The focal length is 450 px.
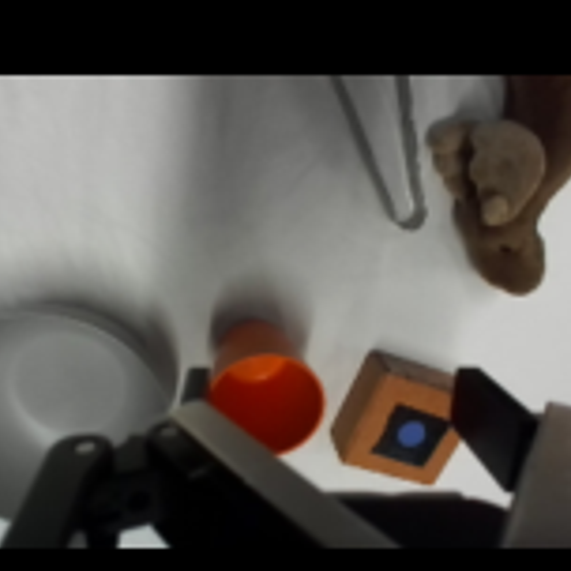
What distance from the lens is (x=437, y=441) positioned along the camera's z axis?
1.221ft

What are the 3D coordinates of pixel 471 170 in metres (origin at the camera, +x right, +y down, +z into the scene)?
(0.116, -0.072, 0.305)

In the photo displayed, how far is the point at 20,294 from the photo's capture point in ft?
1.06

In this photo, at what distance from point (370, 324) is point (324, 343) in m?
0.04

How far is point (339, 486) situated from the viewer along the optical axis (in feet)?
1.38

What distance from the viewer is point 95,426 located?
36.0 cm

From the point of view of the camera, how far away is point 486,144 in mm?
295

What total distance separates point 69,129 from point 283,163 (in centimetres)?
14.5

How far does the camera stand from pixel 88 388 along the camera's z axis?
13.75 inches

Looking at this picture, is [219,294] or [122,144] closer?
[122,144]

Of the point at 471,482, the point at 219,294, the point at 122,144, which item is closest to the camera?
the point at 122,144

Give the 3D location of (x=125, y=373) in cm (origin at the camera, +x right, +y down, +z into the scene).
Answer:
(-12.7, 7.0, 34.8)

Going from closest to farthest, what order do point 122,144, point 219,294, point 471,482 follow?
1. point 122,144
2. point 219,294
3. point 471,482

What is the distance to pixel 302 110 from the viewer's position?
12.39 inches

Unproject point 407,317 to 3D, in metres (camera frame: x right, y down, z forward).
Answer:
(0.097, 0.026, 0.374)

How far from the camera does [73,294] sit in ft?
1.08

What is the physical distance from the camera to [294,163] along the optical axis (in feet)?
1.06

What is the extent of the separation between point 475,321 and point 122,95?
12.34 inches

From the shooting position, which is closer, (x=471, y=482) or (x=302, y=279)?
(x=302, y=279)

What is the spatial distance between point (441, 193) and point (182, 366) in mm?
236

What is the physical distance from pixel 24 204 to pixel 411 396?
0.32m

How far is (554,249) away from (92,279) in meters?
0.35
